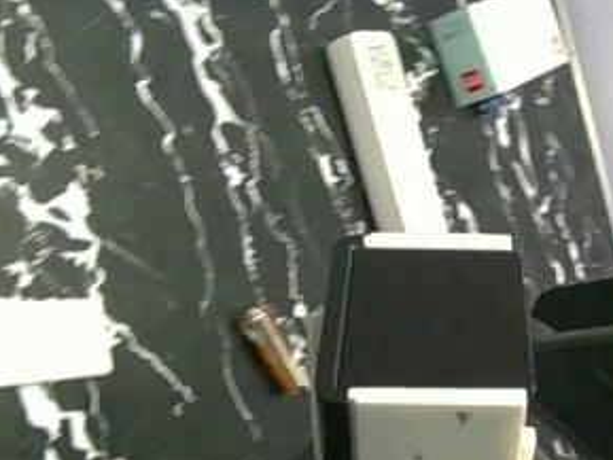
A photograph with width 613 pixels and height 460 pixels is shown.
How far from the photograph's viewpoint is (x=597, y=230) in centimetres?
70.5

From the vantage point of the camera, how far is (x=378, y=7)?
0.544m

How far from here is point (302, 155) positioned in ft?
1.525

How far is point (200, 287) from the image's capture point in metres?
0.397

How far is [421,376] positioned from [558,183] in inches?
24.00

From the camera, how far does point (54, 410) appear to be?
334 mm

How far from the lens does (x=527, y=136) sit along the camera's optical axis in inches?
25.54

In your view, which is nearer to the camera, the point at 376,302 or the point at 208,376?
the point at 376,302

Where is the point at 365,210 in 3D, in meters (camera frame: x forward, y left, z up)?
(0.492, -0.033, 0.009)

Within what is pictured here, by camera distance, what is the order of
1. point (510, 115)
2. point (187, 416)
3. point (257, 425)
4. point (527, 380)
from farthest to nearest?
point (510, 115)
point (257, 425)
point (187, 416)
point (527, 380)

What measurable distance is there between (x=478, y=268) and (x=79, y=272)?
27.3cm

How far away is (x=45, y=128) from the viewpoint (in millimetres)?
362

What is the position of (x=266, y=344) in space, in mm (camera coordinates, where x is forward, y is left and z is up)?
(407, 17, -51)

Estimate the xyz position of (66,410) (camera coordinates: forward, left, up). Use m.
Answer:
(0.338, 0.085, -0.065)

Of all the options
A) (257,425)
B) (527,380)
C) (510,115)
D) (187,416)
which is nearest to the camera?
(527,380)

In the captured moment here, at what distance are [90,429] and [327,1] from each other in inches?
10.73

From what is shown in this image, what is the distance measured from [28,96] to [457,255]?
0.284 meters

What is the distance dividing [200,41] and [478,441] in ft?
1.185

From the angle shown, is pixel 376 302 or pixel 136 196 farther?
pixel 136 196

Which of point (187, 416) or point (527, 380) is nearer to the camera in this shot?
point (527, 380)

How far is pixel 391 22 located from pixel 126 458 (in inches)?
12.27

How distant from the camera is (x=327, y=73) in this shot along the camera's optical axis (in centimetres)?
49.6

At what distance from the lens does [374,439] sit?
9.4 cm
